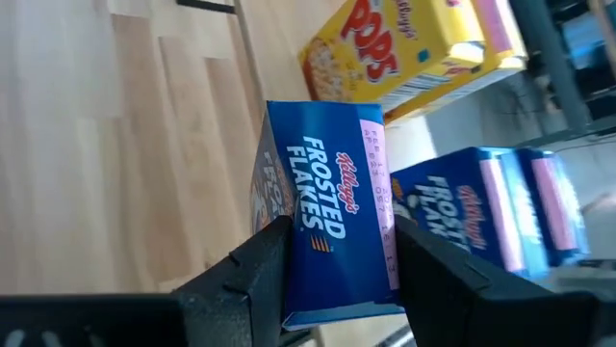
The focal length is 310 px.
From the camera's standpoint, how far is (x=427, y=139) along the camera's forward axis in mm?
344

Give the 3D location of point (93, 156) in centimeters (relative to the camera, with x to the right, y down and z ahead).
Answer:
(-21.0, -1.6, 29.4)

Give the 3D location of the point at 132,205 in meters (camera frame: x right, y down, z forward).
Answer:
(-0.178, 0.031, 0.303)

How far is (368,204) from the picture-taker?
0.313 feet

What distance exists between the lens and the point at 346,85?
0.746ft

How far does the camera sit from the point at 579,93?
8.019 ft

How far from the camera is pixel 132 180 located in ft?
1.01

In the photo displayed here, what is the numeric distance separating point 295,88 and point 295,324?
0.20 metres

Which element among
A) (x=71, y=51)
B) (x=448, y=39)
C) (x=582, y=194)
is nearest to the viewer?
(x=448, y=39)

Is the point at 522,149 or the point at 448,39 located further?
the point at 522,149

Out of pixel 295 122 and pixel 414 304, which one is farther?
pixel 295 122

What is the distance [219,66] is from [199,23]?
59 millimetres

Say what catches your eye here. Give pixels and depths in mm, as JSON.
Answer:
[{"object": "yellow box", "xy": [409, 43], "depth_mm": 182}, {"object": "blue box", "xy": [331, 222], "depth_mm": 92}]

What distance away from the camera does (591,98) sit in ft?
7.98

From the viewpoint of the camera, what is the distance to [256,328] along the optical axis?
0.215 ft

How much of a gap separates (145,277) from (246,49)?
0.23 metres

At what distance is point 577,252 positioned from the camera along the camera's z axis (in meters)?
0.18

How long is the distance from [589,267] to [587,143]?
135.2 centimetres
